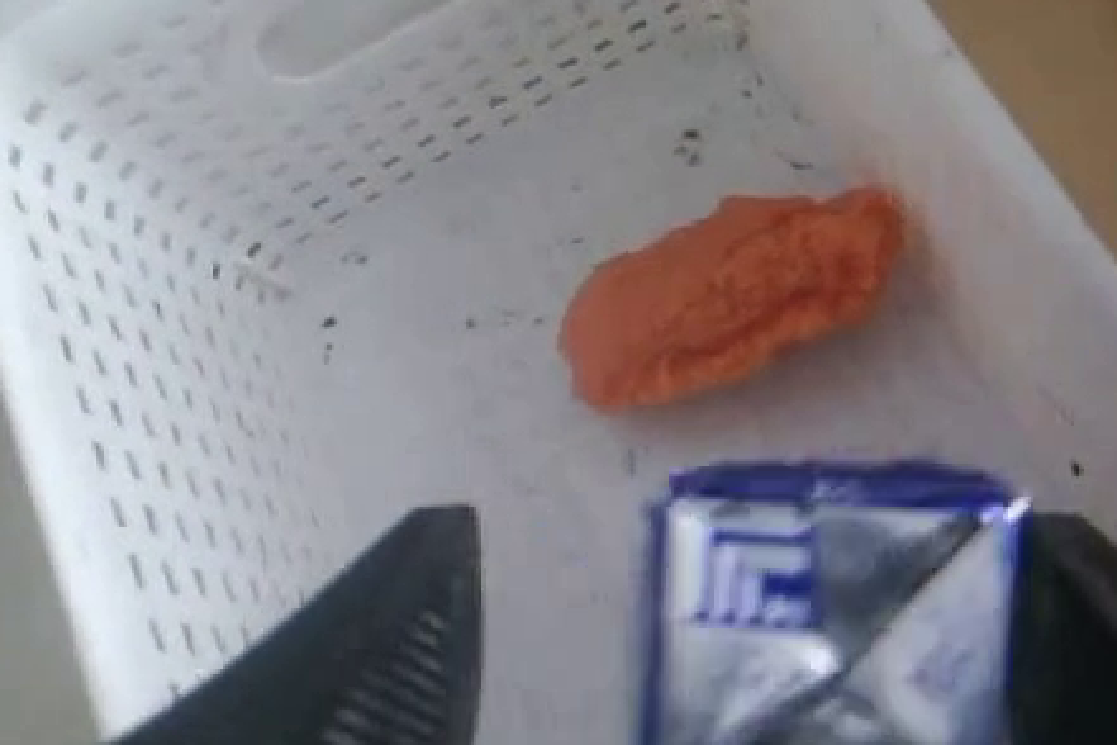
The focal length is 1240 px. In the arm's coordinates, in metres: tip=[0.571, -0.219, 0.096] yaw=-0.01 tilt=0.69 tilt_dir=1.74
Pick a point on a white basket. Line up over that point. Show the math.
White basket: pixel (168, 300)
Where the gripper would land: (790, 610)
Gap right in the image ≈ -0.126 m
Gap up in the image ≈ 0.061 m
Image right, in the arm's axes = (cos(yaw), sin(yaw)) = (cos(-0.01), sin(-0.01)) = (1.000, -0.010)
Image up, in the arm's axes = (-sin(yaw), cos(yaw)) = (0.010, 1.000)
Move = gap right * image right + gap up * image up = -0.126 * (1.000, -0.010) + 0.061 * (0.010, 1.000) = (-0.125, 0.062) m
New position = tip + move = (0.571, -0.219) + (-0.125, 0.062) = (0.446, -0.157) m
Distance to move = sqrt((-0.125)^2 + 0.062^2) = 0.140 m
Lined up before the move (within 0.02 m)? 0.140 >= 0.02, so no
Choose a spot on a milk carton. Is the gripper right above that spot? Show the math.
Milk carton: pixel (839, 693)
Where the gripper would land: (790, 610)
Gap right in the image ≈ 0.005 m
Gap up in the image ≈ -0.009 m
Image right, in the arm's axes = (cos(yaw), sin(yaw)) = (cos(-0.01), sin(-0.01)) = (1.000, -0.010)
Image up, in the arm's axes = (-sin(yaw), cos(yaw)) = (0.010, 1.000)
Move = gap right * image right + gap up * image up = 0.005 * (1.000, -0.010) + (-0.009) * (0.010, 1.000) = (0.005, -0.009) m
New position = tip + move = (0.571, -0.219) + (0.005, -0.009) = (0.576, -0.228) m
Distance to move = sqrt(0.005^2 + (-0.009)^2) = 0.010 m
Lined up (within 0.02 m)? 0.010 < 0.02, so yes
